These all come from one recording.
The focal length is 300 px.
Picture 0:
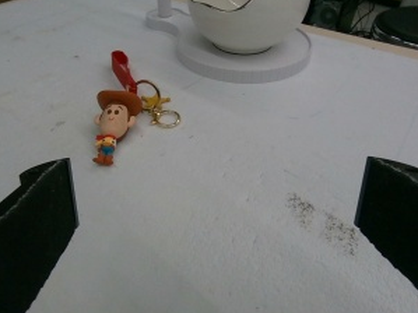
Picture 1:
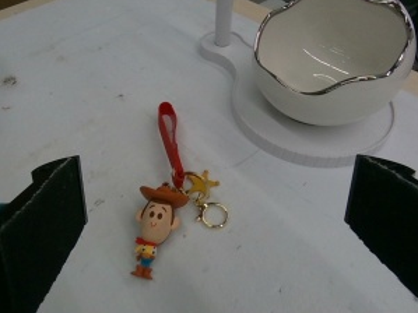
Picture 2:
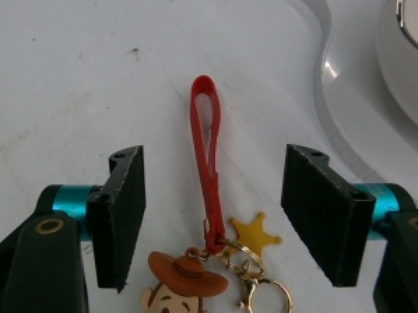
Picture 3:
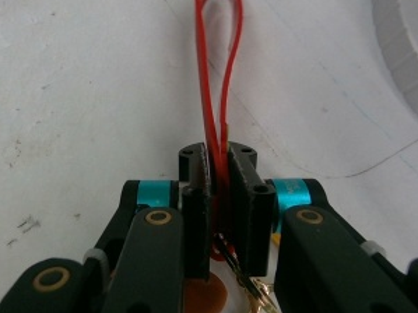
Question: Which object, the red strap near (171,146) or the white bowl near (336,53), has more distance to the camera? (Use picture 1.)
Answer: The white bowl is further away.

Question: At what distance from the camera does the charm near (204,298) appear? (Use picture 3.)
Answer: Approximately 7.9 centimeters.

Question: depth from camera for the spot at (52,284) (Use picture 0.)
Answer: I'd say 16.6 centimeters.

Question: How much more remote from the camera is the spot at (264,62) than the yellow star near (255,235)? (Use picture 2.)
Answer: Around 4.5 centimeters, I think.

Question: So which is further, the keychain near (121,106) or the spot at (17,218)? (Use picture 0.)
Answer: The keychain near (121,106), I'd say.

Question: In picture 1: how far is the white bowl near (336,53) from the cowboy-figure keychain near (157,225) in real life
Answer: It's about 25.2 centimeters.

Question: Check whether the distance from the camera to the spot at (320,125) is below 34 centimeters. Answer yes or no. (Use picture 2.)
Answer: Yes

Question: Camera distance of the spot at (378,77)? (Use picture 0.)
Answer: It's about 34.4 centimeters away.

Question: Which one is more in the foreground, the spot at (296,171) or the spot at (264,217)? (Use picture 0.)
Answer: Should be the spot at (264,217).

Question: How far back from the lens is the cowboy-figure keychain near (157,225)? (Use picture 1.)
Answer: Estimated at 22.8 centimeters.

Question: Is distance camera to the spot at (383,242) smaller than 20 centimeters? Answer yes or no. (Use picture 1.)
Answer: Yes

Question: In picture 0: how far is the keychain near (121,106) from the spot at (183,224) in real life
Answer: I get 12.0 centimeters.

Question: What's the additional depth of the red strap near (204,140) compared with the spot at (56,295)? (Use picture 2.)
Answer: by 14.6 centimeters

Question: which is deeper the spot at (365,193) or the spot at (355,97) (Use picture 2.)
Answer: I think the spot at (355,97).

